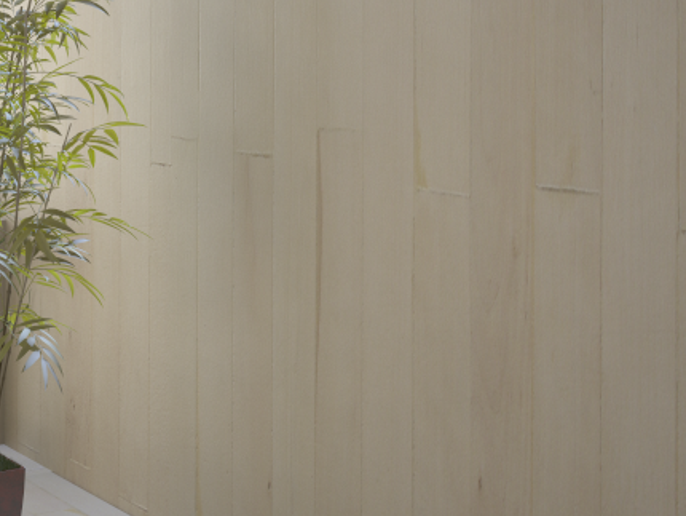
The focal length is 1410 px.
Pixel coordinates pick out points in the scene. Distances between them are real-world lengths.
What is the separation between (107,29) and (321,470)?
5.05 ft

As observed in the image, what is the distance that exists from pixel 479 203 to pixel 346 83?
516 mm

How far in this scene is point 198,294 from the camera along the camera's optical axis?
3885 mm

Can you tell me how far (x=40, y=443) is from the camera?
476 cm

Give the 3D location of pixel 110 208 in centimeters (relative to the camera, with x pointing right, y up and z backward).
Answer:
(-70, 15, -426)

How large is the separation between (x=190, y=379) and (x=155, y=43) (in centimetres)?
94

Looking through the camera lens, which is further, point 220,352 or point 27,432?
point 27,432

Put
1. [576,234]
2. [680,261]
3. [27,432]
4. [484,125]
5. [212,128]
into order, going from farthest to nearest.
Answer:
[27,432], [212,128], [484,125], [576,234], [680,261]

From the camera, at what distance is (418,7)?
3.05 metres

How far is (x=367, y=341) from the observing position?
330 cm

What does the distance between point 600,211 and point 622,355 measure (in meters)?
0.27

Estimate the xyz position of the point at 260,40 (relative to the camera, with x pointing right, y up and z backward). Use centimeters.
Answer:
(-21, 55, -356)

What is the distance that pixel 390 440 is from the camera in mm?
3261

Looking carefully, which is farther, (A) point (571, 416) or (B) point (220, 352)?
(B) point (220, 352)

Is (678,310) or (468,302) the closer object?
(678,310)

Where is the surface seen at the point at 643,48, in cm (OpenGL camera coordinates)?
(55, 38, -256)

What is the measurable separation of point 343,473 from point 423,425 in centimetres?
33

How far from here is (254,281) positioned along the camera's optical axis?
3.66m

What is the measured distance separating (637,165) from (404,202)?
0.68 m

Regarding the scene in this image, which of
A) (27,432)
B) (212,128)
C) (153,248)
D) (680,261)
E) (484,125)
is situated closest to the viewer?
(680,261)

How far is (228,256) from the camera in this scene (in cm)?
375

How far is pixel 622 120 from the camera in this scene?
2.62 metres

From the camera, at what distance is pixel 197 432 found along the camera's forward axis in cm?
394
